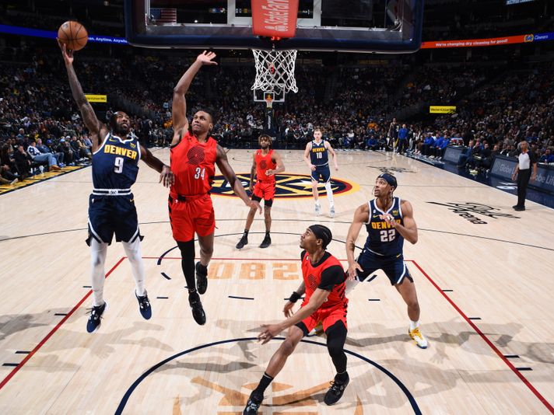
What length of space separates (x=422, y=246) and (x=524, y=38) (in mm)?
27916

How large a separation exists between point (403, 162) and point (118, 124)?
17.9m

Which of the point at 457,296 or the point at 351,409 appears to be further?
the point at 457,296

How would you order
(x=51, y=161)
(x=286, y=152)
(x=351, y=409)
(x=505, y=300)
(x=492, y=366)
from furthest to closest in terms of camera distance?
(x=286, y=152)
(x=51, y=161)
(x=505, y=300)
(x=492, y=366)
(x=351, y=409)

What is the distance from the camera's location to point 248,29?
27.6 feet

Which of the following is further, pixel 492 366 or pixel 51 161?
pixel 51 161

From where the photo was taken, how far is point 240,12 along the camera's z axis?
8509mm

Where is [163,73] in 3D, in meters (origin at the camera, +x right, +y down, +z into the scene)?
(-8.72, -10.33, 35.22)

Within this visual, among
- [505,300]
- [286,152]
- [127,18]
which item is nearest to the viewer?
[505,300]

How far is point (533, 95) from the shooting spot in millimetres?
27236

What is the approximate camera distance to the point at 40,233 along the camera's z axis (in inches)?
329

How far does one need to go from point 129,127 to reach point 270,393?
2.66 metres

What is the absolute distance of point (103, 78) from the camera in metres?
32.2

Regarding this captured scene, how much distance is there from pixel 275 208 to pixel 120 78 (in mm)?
26690

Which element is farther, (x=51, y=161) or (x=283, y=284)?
(x=51, y=161)

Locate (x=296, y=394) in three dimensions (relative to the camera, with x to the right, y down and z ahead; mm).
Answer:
(157, 1548, 3799)

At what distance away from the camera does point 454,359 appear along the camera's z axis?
442 cm

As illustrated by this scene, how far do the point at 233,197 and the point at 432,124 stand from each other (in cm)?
2380

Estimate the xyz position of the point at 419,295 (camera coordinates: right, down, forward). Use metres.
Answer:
(1.84, 1.14, 5.95)

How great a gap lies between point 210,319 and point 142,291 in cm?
92

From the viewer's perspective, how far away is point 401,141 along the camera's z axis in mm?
23755

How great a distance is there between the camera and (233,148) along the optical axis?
84.1ft

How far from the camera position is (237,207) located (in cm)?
1080
